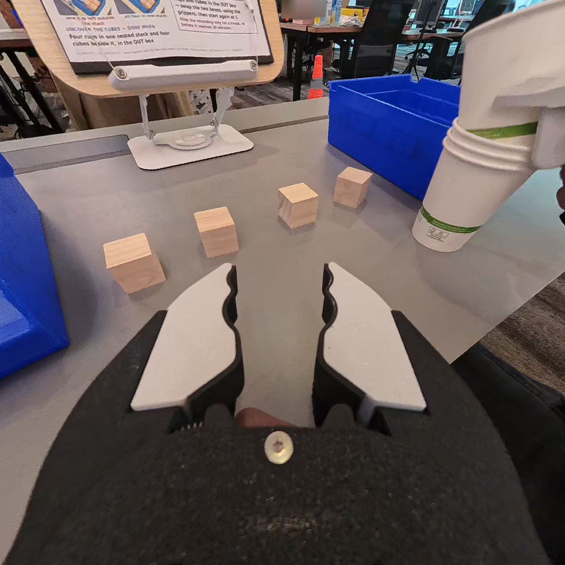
deeper of the instruction stand at x=189, y=146 and the grey table at x=275, y=305: the instruction stand
camera-to-blue bin at x=382, y=137 distance: 0.383m
the held cup at x=504, y=76 distance from lens: 0.179m
